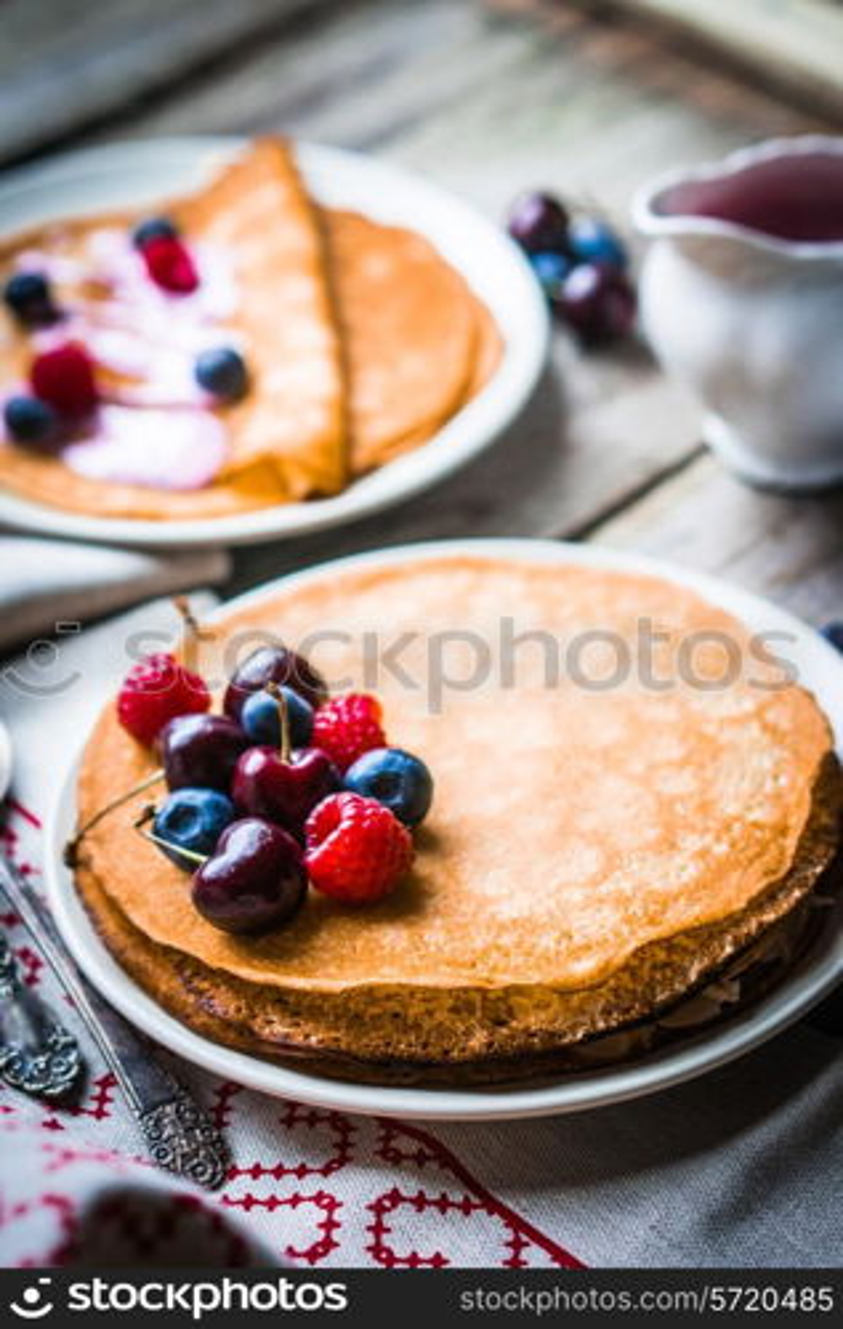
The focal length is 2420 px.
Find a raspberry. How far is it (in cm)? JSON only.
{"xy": [355, 849], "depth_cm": 47.7}
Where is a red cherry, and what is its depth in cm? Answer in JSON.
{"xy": [251, 878], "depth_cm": 47.3}
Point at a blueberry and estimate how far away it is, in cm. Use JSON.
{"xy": [394, 782], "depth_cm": 49.2}
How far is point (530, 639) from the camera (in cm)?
54.4
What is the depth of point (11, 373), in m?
0.662
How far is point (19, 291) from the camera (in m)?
0.677
